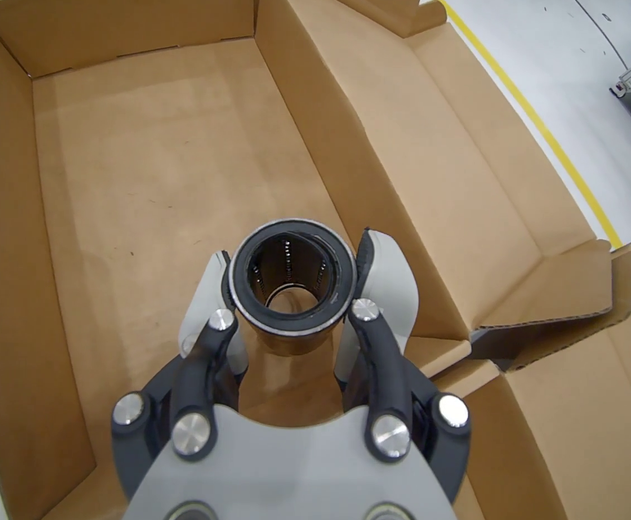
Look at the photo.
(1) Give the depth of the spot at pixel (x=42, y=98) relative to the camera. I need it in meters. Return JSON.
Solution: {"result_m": 0.190}
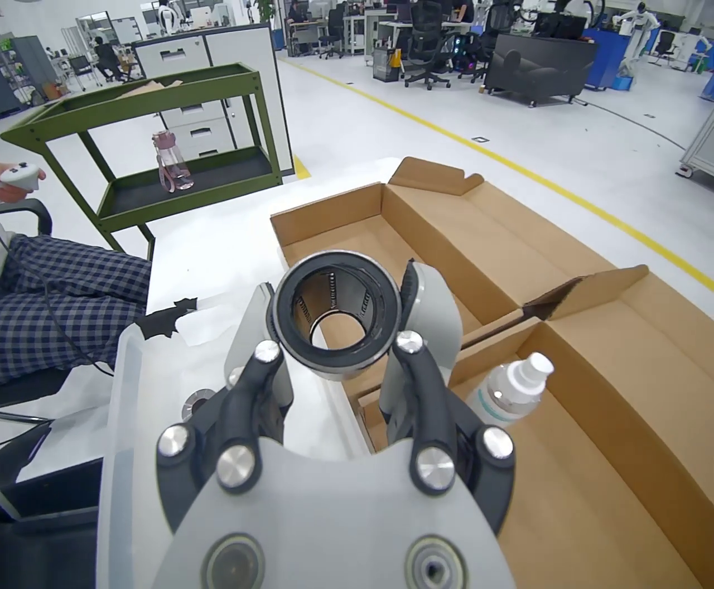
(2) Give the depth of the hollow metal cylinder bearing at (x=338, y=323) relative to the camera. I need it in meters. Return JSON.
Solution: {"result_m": 0.372}
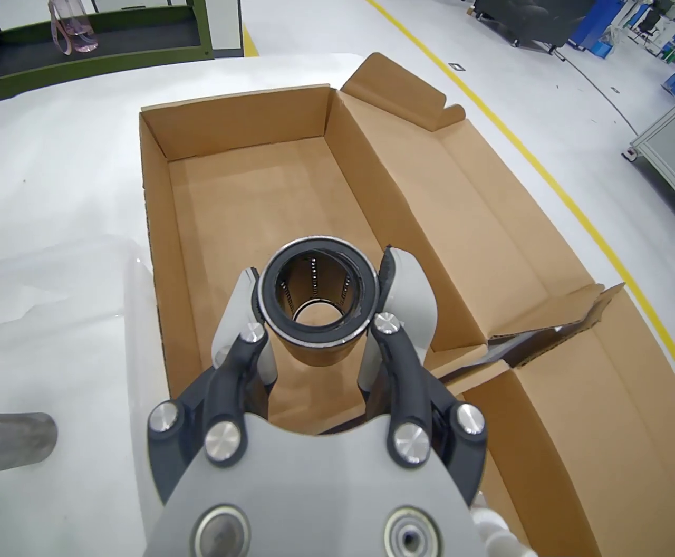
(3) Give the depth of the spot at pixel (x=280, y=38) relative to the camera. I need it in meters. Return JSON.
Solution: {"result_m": 1.644}
